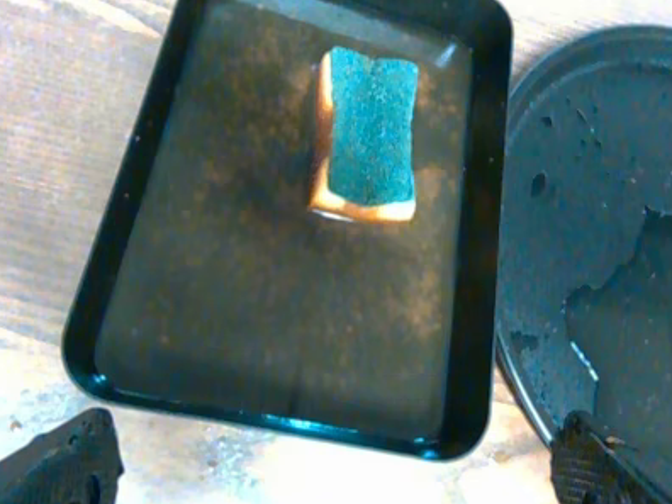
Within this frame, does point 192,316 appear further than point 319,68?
No

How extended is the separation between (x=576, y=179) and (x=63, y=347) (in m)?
0.307

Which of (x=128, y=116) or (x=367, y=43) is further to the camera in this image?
(x=367, y=43)

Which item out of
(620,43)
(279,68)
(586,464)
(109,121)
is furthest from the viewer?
(620,43)

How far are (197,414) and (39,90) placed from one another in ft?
0.604

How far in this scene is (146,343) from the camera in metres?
0.255

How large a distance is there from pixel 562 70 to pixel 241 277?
26.2 cm

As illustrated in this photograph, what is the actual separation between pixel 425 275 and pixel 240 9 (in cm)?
19.0

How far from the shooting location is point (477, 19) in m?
0.332

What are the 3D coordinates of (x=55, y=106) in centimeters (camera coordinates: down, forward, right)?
(-7.5, 28.0, -14.4)

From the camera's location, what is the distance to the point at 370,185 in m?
0.282

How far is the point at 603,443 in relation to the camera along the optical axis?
8.1cm

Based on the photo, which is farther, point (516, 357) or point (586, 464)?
point (516, 357)

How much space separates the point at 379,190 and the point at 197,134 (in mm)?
101

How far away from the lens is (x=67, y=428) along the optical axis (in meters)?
0.083

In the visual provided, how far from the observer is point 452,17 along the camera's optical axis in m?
0.338

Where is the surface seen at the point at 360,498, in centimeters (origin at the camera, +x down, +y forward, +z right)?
(11.7, 26.3, 1.2)

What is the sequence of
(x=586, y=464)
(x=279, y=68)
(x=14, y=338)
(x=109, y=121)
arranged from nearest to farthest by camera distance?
(x=586, y=464) < (x=14, y=338) < (x=109, y=121) < (x=279, y=68)

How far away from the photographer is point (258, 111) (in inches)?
12.07

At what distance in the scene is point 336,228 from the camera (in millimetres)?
298

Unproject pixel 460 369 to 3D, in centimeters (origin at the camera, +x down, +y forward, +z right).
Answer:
(6.0, 28.3, 6.4)

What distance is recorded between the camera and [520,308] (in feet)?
1.027

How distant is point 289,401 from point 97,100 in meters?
0.183
